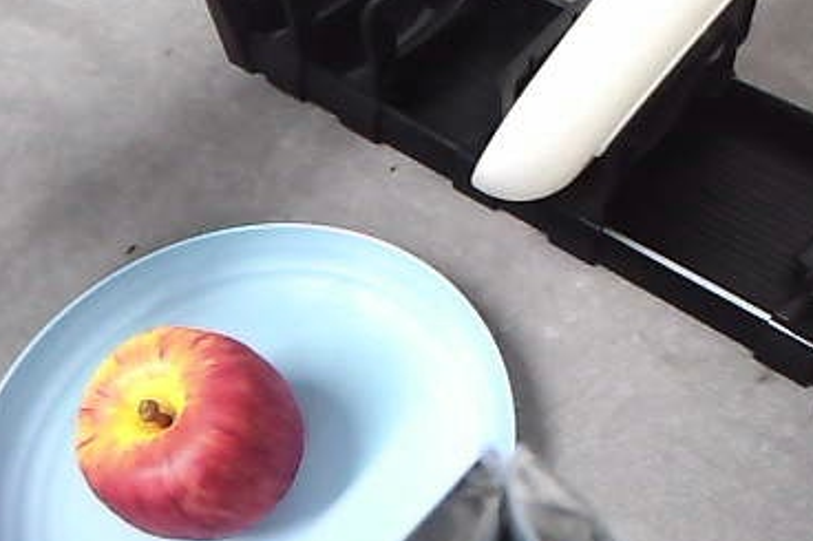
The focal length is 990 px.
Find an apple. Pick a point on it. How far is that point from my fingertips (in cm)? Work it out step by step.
Where the fingertips would meet: at (504, 480), depth ≈ 13.4 cm
Apple: at (191, 431), depth ≈ 31.9 cm
Forward = object depth - fingertip depth = 31.9 - 13.4 = 18.5 cm
Right of the fingertips ≈ -10.0 cm
Down from the fingertips ≈ 2.0 cm
Straight-line distance = √(forward² + right² + down²) = √(18.5² + (-10.0)² + 2.0²) = 21.1 cm
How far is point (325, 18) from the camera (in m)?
0.477
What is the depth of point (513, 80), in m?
0.386
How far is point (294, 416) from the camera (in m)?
0.348
